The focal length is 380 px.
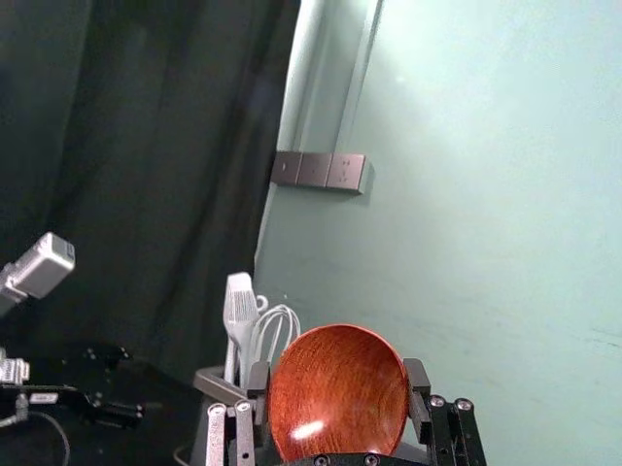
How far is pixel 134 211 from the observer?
0.808 meters

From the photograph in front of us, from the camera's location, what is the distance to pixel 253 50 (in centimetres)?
97.8

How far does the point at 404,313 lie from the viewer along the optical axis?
836mm

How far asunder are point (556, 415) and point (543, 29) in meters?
0.745

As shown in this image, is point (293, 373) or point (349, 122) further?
point (349, 122)

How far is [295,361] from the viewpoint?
0.165 m

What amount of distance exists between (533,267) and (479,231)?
0.118m

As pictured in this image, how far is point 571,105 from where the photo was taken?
724 millimetres

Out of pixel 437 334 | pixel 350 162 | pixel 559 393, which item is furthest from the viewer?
pixel 350 162

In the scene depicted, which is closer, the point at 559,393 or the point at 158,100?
the point at 559,393

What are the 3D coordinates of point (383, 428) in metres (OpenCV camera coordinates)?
(0.030, 0.080, 0.155)

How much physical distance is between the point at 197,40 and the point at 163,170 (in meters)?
0.310

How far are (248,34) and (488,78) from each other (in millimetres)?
581

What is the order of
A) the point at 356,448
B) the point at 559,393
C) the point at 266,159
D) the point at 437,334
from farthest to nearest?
the point at 266,159, the point at 437,334, the point at 559,393, the point at 356,448

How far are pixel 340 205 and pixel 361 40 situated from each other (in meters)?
0.445

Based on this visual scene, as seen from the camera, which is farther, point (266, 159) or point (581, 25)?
point (266, 159)

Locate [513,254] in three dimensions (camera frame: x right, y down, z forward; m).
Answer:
(0.396, 0.041, 0.741)

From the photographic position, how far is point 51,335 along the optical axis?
71.6 centimetres

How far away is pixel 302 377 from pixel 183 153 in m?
0.803

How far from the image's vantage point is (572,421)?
66.6 centimetres

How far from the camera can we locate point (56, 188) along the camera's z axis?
0.702m

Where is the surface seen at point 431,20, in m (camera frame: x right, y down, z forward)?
(0.281, -0.497, 0.883)

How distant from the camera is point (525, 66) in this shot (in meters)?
0.775
